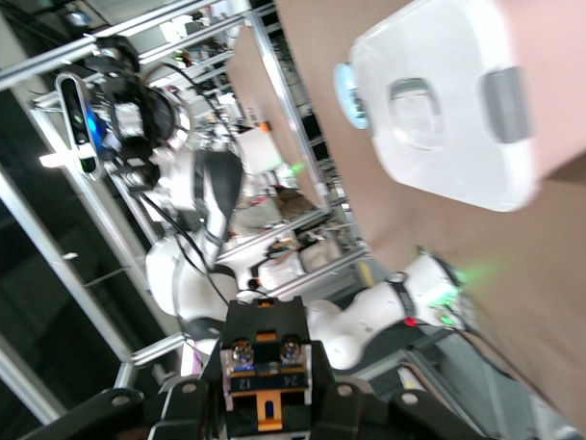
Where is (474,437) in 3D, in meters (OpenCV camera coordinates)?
(0.046, 0.055, 0.092)

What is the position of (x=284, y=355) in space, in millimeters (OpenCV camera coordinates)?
(-3, 48, 130)

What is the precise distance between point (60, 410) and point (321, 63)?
128.1 centimetres

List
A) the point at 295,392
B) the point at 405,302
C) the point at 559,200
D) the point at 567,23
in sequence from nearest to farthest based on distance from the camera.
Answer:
the point at 295,392 → the point at 567,23 → the point at 559,200 → the point at 405,302

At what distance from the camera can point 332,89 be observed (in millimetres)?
1217

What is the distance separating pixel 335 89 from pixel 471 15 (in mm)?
907

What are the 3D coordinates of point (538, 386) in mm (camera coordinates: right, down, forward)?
(531, 361, 785)

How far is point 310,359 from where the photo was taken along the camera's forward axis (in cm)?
13.1

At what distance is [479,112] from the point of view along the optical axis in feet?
1.200

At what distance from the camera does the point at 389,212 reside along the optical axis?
122.1 centimetres

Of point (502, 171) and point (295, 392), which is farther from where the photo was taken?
point (502, 171)

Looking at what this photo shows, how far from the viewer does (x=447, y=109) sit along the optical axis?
413 millimetres

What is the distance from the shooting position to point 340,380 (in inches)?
4.79

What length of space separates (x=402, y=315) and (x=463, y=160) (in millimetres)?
638

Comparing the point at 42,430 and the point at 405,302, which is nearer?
the point at 42,430

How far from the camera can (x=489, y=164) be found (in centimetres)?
38.6

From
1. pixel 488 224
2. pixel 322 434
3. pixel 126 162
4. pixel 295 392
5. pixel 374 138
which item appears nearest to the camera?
pixel 322 434

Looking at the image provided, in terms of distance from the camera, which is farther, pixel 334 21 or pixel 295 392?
pixel 334 21

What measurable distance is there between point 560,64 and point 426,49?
5.01 inches

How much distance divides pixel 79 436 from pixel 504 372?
41.58 inches

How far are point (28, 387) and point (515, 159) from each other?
3.909ft

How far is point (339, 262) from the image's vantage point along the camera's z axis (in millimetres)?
1840

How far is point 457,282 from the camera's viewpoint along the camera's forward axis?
94.8 centimetres
